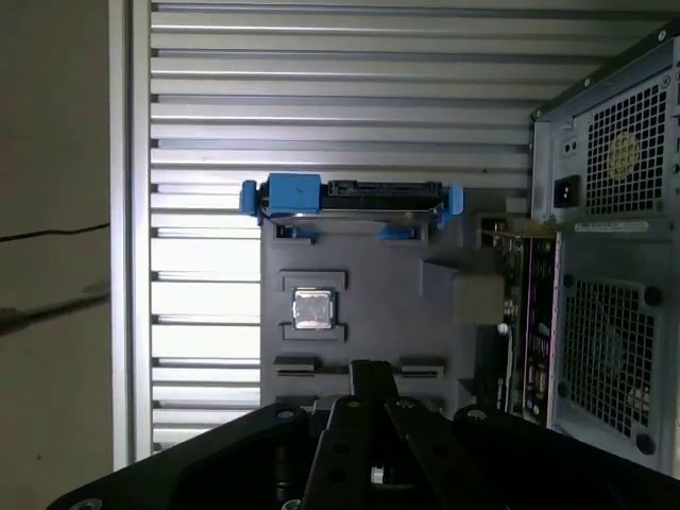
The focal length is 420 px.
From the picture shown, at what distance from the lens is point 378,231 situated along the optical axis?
35.0 cm

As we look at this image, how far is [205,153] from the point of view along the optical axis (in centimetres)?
37.2

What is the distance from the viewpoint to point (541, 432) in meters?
0.107

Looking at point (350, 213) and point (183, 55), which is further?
point (183, 55)

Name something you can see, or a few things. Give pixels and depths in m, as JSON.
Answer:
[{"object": "small square chip", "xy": [313, 308], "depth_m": 0.359}]

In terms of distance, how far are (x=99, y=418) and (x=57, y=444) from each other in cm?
15.1

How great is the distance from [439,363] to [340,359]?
8.8 cm

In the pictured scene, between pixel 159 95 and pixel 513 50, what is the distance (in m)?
0.317

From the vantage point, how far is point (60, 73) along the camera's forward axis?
1178mm

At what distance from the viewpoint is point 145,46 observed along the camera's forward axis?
0.366 metres

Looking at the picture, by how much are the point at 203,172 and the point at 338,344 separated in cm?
19.4

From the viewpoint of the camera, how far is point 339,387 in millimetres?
370

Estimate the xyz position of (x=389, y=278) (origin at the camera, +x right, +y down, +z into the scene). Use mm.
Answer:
(43, 17, 369)

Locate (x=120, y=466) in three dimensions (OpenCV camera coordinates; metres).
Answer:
(-0.201, 0.189, 0.380)

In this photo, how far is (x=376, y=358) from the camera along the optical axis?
0.372 metres

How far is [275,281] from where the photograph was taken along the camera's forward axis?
360mm

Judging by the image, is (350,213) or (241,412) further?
(241,412)

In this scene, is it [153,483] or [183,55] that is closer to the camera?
[153,483]
